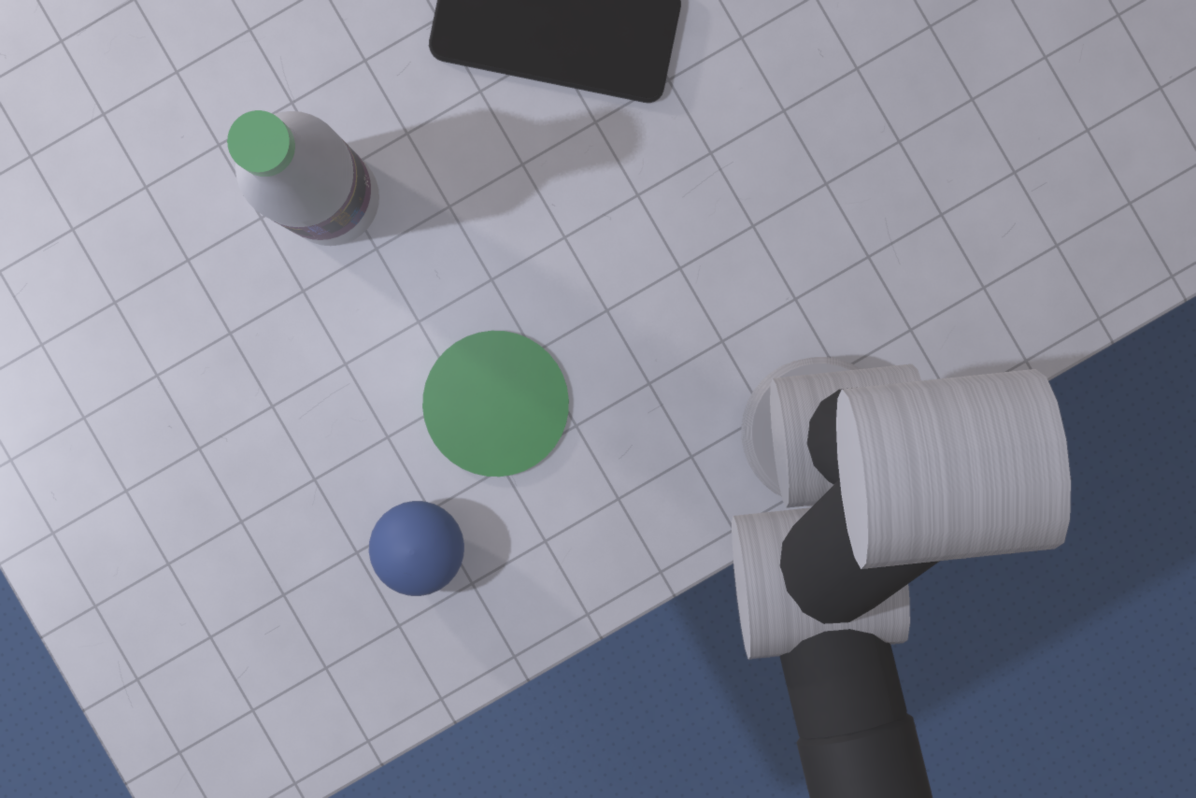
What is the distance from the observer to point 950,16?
1.087 meters

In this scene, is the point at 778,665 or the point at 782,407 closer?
the point at 782,407

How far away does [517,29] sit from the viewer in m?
1.079

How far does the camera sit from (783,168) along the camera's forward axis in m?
1.087

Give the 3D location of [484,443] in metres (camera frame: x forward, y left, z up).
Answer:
(1.083, 0.069, -0.027)

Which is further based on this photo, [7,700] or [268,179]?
[7,700]

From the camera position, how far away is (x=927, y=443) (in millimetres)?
642

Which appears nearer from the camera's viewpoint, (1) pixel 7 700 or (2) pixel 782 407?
(2) pixel 782 407

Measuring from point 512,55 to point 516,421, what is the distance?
223 millimetres

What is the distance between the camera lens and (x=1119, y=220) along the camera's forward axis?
3.566 ft

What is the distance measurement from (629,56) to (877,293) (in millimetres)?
210

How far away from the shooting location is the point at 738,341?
1087 mm

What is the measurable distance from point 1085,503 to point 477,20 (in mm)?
1088

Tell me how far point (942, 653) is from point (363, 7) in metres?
1.106

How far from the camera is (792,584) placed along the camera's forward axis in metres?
0.800

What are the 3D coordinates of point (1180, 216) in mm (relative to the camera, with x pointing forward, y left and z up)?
(1087, -357, 112)

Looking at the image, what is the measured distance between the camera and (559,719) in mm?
1919

